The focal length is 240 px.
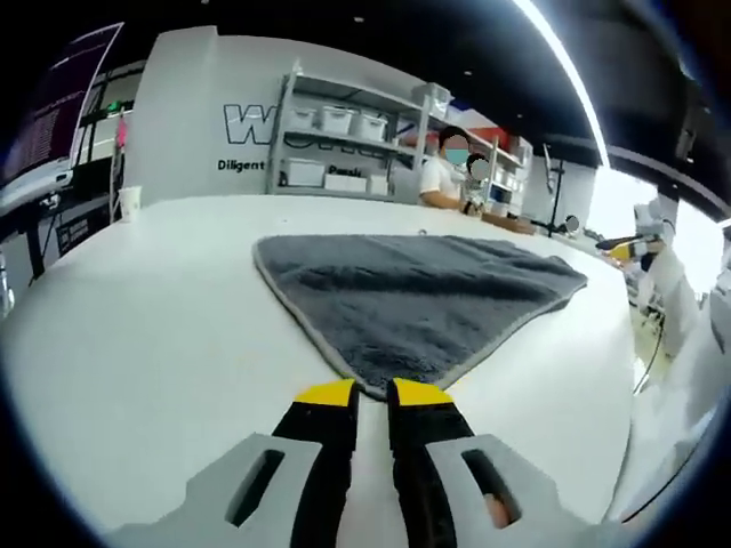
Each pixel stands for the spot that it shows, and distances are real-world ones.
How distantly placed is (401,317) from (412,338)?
2.8cm

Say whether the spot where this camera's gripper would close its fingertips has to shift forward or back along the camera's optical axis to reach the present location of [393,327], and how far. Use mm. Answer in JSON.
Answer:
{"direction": "forward", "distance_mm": 52}

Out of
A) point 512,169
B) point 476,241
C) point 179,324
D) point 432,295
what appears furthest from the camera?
point 512,169

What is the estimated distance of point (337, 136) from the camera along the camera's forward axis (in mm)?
1962

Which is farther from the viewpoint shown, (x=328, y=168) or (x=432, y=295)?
(x=328, y=168)

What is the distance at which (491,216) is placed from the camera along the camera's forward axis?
4.218 ft

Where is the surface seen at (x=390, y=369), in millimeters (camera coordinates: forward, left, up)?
(134, -12, -56)

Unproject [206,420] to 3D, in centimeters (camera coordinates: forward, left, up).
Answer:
(7.8, 7.7, -6.9)

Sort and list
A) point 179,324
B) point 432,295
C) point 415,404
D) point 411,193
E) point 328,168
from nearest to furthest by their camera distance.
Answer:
1. point 415,404
2. point 179,324
3. point 432,295
4. point 411,193
5. point 328,168

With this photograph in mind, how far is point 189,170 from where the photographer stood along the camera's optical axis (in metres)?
1.82

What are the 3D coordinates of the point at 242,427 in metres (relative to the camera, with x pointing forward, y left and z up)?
(0.083, 0.058, -0.070)

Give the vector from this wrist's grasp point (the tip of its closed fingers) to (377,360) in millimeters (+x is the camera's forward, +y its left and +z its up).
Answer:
(15, -7, -2)

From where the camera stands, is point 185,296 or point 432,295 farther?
point 432,295

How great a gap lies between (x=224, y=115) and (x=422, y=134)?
7.110 feet

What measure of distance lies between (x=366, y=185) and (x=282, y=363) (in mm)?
2734

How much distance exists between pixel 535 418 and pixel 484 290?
16.7cm

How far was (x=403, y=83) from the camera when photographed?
2623 mm

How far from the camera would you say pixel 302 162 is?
6.957ft

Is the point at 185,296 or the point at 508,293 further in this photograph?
the point at 508,293

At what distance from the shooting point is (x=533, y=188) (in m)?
4.95

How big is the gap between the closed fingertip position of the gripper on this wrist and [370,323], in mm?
53

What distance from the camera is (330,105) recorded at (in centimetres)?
229.8

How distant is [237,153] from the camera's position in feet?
6.76

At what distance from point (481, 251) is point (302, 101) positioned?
2.68 m

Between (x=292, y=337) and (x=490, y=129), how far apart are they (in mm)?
5271

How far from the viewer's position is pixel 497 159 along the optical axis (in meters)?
3.75

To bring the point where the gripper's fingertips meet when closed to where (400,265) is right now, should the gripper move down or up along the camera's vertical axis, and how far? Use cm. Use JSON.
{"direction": "up", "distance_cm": 5.9}
